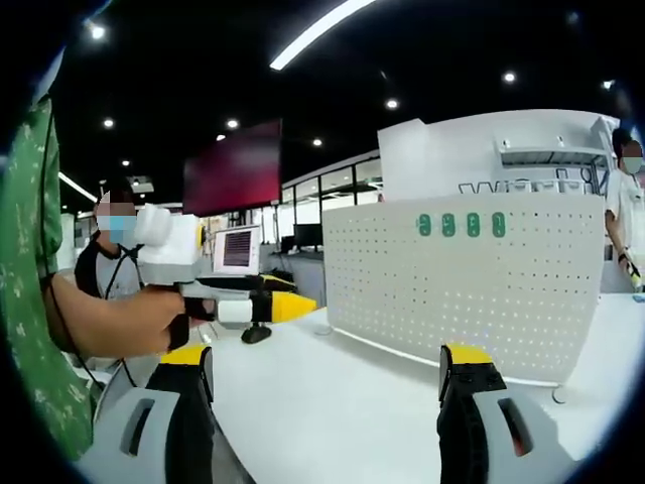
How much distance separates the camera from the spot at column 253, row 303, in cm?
That's 17.7 cm.

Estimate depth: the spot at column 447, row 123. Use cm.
Looks like 215.0 cm.

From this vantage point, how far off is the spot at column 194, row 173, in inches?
Approximately 33.6 in.

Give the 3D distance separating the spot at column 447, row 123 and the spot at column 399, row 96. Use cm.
approx 77.7 cm

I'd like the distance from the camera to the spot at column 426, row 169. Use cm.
Close to 248.2 cm.

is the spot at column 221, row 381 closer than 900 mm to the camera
Yes.

